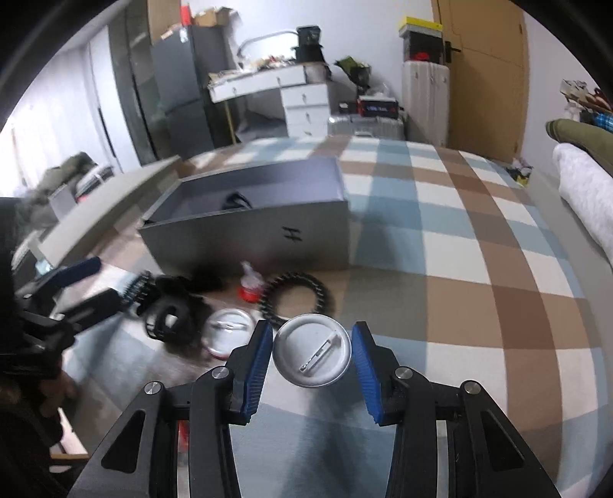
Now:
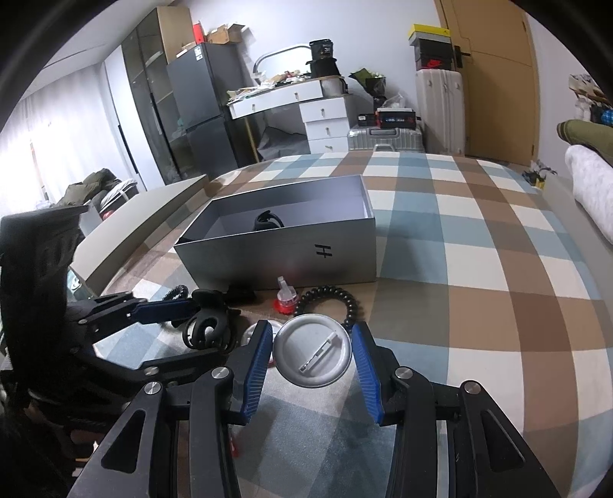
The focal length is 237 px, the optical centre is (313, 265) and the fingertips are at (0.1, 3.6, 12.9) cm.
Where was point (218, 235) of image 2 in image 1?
[184, 217]
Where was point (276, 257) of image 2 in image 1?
[242, 241]
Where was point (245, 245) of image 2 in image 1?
[210, 228]
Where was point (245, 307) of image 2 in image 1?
[207, 294]
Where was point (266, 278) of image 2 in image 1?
[231, 263]
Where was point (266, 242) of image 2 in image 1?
[233, 224]
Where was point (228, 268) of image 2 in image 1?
[192, 252]
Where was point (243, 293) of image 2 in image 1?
[206, 279]
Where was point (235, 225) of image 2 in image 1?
[203, 206]
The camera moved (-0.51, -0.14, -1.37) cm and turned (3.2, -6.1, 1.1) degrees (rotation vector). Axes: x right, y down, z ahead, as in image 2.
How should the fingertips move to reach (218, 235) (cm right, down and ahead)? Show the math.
In image 1: (184, 217)
Lens distortion: too large to triangulate
Depth by eye ≈ 27.0 cm
Right of the camera ≈ -11.5 cm
Down from the camera ≈ -3.7 cm
Offset = (right, down, depth) − fingertips = (-11.5, -3.7, 27.0) − (0.1, 3.6, 12.9) = (-11.6, -7.3, 14.1) cm
Is that point where the fingertips would close? no
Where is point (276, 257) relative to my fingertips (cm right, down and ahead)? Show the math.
In image 1: (242, 241)
Lens distortion: small
With the camera's turn undone = (242, 241) rotated by (-3.2, 6.1, -1.1) degrees = (269, 256)
Parallax in x = 269 − 276 = -7 px, too small to triangulate
Depth by eye ≈ 19.4 cm
Right of the camera = (x − centre x) × depth / focal length = (276 − 313) × 19.4 / 237 = -3.0 cm
Down from the camera = (y − centre y) × depth / focal length = (257 − 265) × 19.4 / 237 = -0.7 cm
Offset = (right, down, depth) − fingertips = (-3.0, -0.7, 19.4) − (0.1, 3.6, 12.9) = (-3.1, -4.3, 6.5) cm
Is that point where the fingertips would close? no
